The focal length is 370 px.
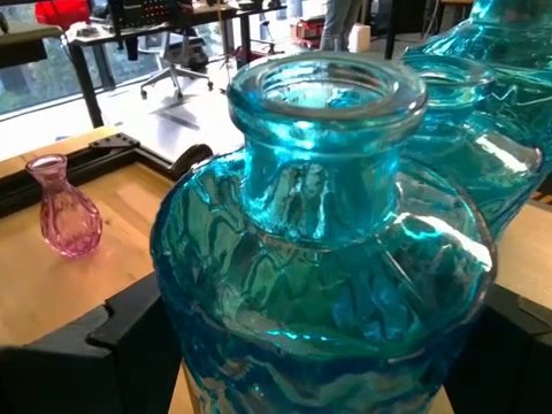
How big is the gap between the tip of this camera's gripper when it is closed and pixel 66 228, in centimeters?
35.6

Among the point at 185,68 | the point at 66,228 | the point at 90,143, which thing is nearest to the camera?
the point at 66,228

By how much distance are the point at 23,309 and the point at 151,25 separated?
2090 millimetres

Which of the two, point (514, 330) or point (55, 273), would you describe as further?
point (55, 273)

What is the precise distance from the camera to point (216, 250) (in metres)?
0.069

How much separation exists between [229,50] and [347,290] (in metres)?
3.775

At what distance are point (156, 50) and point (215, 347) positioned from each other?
355.3 cm

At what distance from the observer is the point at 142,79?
349.8cm

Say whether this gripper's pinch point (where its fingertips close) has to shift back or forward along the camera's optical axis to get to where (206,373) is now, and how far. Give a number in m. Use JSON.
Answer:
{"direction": "back", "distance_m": 0.037}

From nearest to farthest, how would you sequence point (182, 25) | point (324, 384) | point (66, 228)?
1. point (324, 384)
2. point (66, 228)
3. point (182, 25)

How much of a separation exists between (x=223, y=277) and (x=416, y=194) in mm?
41

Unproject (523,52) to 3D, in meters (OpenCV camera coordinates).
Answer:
(0.093, -0.058, 0.140)

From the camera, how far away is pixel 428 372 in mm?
66

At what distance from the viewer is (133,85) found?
3.515 metres

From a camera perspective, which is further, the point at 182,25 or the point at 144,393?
the point at 182,25

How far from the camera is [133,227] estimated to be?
452 mm

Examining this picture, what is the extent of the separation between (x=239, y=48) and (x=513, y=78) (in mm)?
3319

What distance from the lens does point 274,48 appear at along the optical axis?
3116 mm

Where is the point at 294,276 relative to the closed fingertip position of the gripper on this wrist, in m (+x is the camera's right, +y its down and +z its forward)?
(-0.005, -0.007, -0.047)

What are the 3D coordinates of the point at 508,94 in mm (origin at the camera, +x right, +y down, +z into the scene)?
(81, -39, 131)

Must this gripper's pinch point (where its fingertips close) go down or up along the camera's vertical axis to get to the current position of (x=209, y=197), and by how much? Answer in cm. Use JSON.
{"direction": "up", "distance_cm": 2.0}

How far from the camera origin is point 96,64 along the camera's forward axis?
328.9 centimetres

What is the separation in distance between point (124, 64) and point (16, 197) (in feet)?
10.942

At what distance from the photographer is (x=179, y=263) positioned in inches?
2.77

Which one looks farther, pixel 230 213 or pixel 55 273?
pixel 55 273

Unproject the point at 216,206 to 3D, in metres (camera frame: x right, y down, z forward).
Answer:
(-0.012, 0.000, 0.075)

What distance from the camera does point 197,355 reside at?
7.2 centimetres
